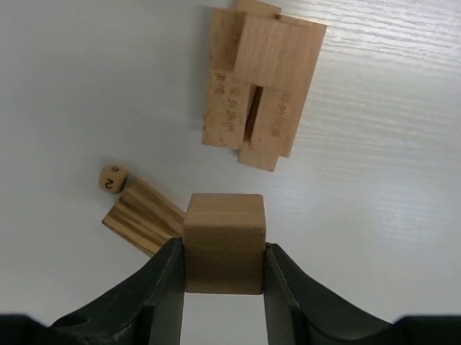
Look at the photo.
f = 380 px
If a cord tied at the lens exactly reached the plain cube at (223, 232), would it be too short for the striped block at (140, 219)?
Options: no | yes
yes
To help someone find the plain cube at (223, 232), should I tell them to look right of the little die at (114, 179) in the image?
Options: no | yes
yes
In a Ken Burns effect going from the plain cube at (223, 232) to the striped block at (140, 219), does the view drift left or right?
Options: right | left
left
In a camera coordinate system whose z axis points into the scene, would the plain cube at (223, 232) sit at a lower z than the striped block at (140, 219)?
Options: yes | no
yes
